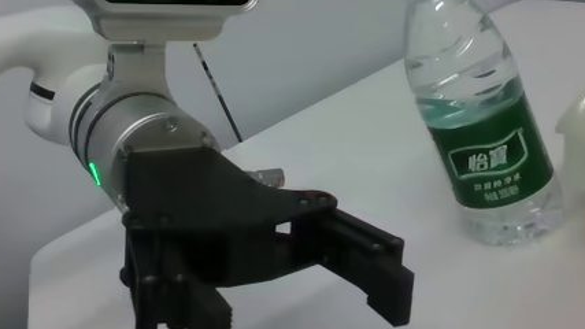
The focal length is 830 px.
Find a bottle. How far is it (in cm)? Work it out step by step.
Position in the image: (463, 76)
Edges: (421, 112), (518, 77)
Size in pixels = sqrt((518 - 421)^2 + (112 - 77)^2) = 103 px
Real size: about 5.7 cm
Distance = focal length * real size / size in pixels = 830 * 5.7 / 103 = 45.9 cm
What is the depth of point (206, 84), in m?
0.890
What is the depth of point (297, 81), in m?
0.912
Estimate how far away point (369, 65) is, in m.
0.926
